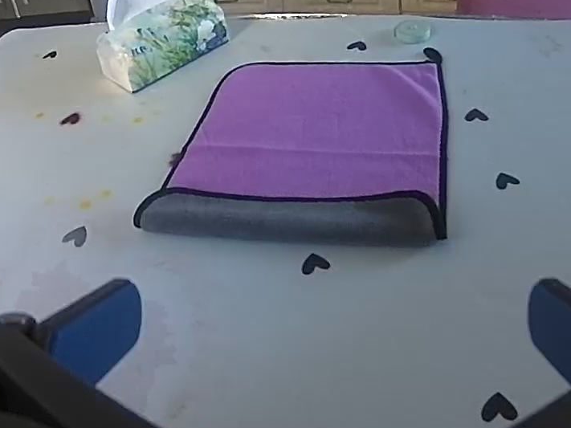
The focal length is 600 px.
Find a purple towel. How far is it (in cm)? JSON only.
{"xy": [316, 153], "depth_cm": 65.6}
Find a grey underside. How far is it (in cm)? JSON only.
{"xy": [365, 222], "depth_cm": 55.0}
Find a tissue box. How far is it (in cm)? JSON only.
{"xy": [164, 38], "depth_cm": 79.2}
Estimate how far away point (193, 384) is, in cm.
43.9
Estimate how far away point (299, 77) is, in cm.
78.5
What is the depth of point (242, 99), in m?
0.751
